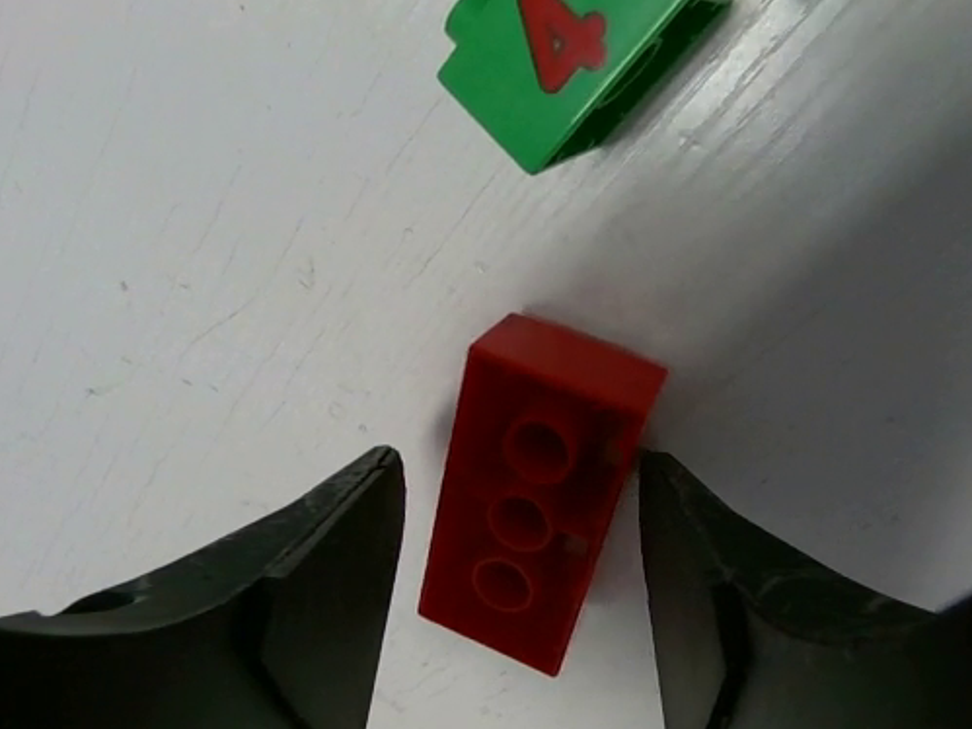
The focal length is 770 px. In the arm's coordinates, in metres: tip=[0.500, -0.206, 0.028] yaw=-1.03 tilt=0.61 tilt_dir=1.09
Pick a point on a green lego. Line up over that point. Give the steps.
Green lego: at (563, 47)
Going straight down, the gripper lands at: (518, 467)
Gap right in the picture ≈ 0.016 m
Gap up in the picture ≈ 0.074 m
Picture right, in the arm's axes = (cos(yaw), sin(yaw)) = (cos(-1.03), sin(-1.03)) = (0.515, -0.857)
Picture up, in the arm's axes = (-sin(yaw), cos(yaw)) = (0.857, 0.515)
Move = gap right × picture right + gap up × picture up = 0.016 × (0.515, -0.857) + 0.074 × (0.857, 0.515) = (0.072, 0.024) m
Goal = tip + move = (0.500, -0.206) + (0.072, 0.024) = (0.572, -0.182) m
Length of the move = √(0.072² + 0.024²) = 0.076 m
Lined up before moving (within 0.02 m)? 0.076 ≥ 0.02, so no
